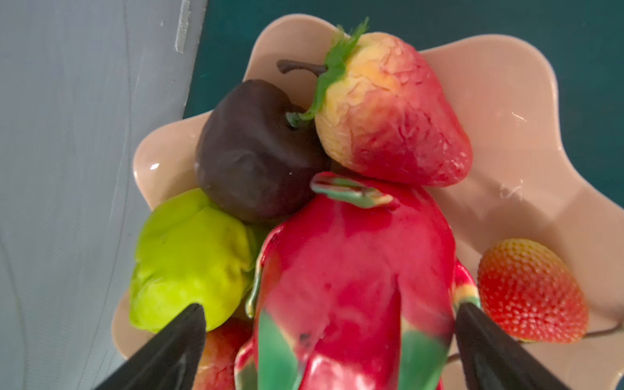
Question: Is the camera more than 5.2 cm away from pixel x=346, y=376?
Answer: Yes.

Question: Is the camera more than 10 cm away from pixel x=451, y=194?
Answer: Yes.

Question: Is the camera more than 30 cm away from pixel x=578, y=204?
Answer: No.

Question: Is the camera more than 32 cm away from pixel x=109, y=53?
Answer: No.

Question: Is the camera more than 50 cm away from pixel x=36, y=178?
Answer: No.

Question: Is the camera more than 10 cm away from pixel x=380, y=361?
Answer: No.

